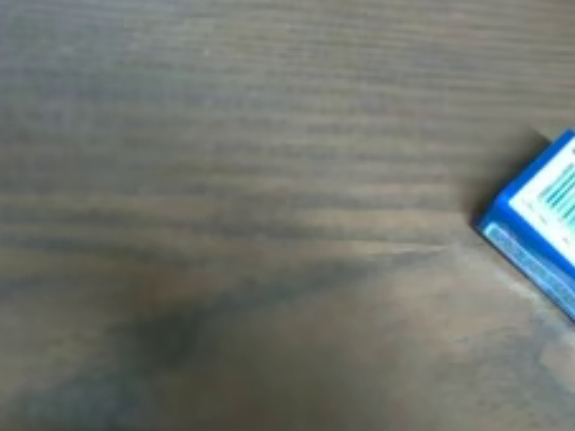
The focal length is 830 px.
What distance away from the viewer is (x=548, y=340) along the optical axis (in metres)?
0.224

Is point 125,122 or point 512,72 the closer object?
point 125,122

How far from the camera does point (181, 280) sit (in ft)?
0.711

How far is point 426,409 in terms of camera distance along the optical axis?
0.210 metres

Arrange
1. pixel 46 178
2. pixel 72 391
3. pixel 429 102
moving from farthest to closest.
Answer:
pixel 429 102 > pixel 46 178 > pixel 72 391

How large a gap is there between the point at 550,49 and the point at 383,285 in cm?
10.9

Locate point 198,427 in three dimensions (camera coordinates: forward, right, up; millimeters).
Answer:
(200, -21, -51)

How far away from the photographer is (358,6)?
10.50 inches

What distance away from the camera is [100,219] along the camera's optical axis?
22.1 cm

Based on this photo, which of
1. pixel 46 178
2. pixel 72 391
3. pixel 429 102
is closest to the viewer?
pixel 72 391

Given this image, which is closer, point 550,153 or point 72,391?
point 72,391

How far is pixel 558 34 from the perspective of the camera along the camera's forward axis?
0.909ft

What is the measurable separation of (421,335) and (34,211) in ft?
0.335

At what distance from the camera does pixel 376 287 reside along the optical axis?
22.4cm

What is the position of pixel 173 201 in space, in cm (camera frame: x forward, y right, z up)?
(22.7, -2.8, 0.3)

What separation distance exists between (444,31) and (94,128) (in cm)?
11.2

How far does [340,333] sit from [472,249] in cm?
4.8

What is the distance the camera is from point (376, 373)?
0.212 metres

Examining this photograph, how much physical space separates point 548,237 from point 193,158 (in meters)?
0.098

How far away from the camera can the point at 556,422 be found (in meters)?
0.213

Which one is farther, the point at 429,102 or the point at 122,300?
the point at 429,102

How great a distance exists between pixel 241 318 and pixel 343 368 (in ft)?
0.094

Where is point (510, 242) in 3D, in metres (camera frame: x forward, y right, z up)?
(0.224, 0.062, -0.007)
